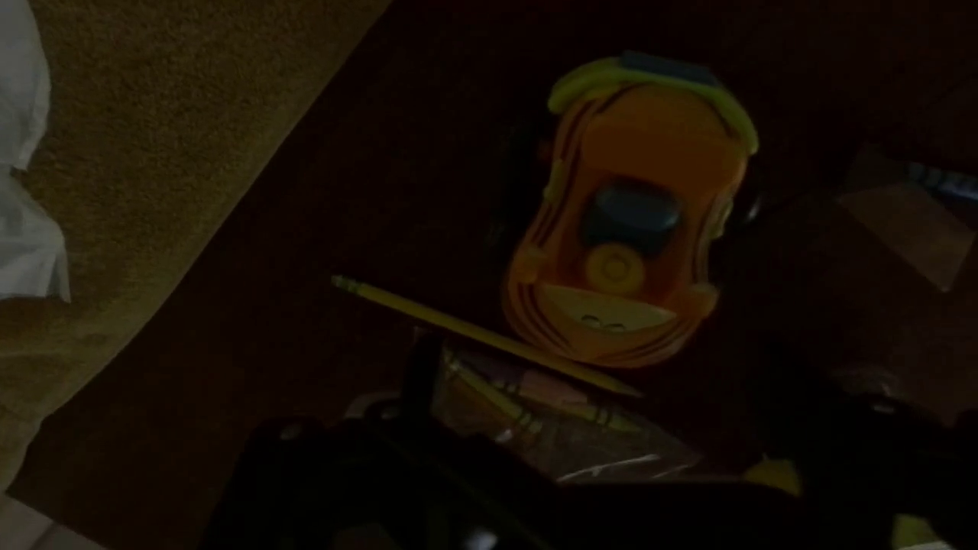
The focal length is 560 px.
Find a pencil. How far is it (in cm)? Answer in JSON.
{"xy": [361, 289], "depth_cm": 28.4}
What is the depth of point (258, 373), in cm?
33.6
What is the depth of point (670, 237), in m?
0.188
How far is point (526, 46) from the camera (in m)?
0.213
